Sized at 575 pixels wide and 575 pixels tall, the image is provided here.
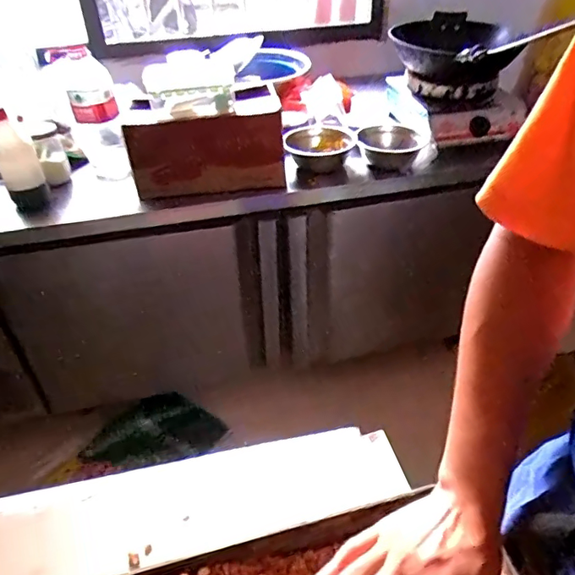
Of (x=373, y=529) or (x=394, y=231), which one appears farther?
(x=394, y=231)

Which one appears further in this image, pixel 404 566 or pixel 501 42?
pixel 501 42

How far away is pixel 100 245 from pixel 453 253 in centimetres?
98.9

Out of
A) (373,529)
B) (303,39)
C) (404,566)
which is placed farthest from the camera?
(303,39)

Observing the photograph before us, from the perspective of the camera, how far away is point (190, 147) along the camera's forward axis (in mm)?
1070

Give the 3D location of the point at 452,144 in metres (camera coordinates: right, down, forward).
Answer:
(0.434, -0.376, 1.277)

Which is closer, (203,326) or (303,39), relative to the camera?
(203,326)

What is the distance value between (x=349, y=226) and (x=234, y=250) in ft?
1.001

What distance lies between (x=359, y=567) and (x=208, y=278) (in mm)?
910

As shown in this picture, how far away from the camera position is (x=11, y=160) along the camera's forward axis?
899 mm

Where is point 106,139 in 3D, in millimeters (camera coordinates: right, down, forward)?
(-405, -331, 1092)

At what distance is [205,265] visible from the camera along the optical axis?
1.207m

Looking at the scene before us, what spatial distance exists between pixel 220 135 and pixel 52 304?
21.27 inches

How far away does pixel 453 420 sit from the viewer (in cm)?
45.3

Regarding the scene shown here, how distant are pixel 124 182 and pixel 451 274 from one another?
963 millimetres

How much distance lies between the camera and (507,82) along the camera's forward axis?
129.1 cm

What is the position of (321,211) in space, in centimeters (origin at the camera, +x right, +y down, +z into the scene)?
(8.5, -18.7, 120.1)

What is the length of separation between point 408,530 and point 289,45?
154.4 cm

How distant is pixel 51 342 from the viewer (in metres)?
1.168

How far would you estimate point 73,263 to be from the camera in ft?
3.449

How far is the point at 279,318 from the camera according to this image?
54.93 inches

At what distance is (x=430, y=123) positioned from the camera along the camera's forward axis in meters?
1.280

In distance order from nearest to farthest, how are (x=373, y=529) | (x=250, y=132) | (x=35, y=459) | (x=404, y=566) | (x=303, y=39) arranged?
(x=404, y=566), (x=373, y=529), (x=250, y=132), (x=35, y=459), (x=303, y=39)
